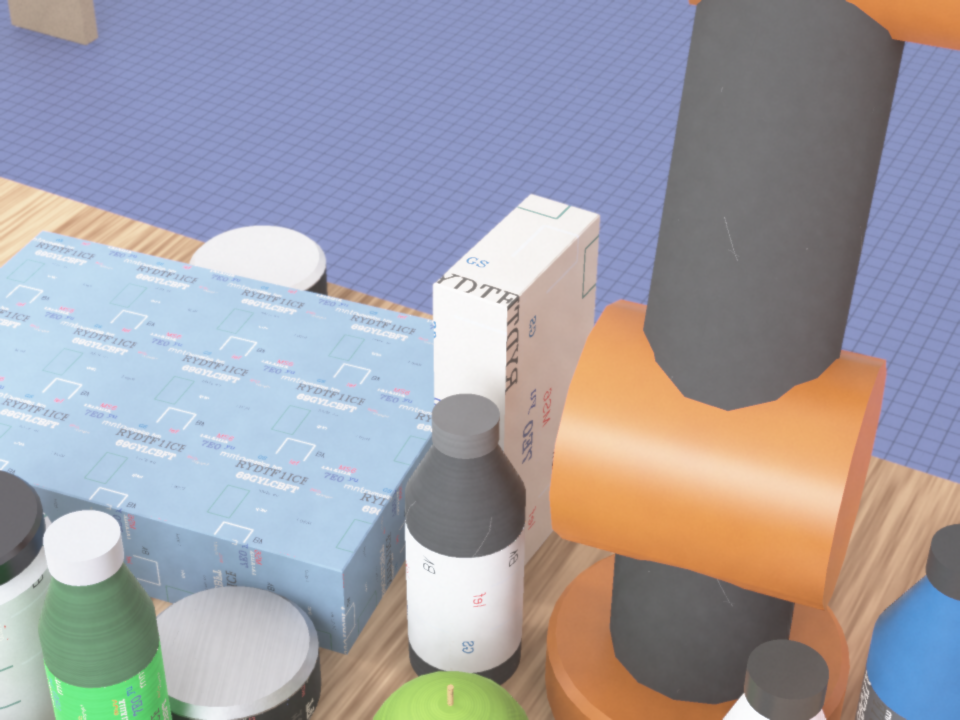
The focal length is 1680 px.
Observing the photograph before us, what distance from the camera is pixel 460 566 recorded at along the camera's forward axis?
75.3 cm

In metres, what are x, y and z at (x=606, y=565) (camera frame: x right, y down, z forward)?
(0.062, 0.101, 0.825)

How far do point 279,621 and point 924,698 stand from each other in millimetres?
303

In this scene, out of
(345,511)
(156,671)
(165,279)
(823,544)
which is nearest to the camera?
(823,544)

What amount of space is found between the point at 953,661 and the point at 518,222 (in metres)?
0.295

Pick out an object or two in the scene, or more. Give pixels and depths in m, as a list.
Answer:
- bottle (99,626): 0.671 m

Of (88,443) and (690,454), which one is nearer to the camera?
(690,454)

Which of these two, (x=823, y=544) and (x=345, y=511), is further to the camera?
(x=345, y=511)

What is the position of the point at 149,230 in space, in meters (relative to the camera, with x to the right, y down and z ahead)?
(-0.223, -0.088, 1.136)

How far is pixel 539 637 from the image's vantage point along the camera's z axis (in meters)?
0.834

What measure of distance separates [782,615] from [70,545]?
308mm

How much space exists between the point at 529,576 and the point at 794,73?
34.0 cm

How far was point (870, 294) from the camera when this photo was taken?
2.619 metres

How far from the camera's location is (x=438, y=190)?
9.394ft

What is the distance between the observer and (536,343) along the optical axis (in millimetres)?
795

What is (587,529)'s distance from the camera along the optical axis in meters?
0.705

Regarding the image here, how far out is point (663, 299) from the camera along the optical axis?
679 mm

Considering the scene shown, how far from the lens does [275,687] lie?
2.492 ft
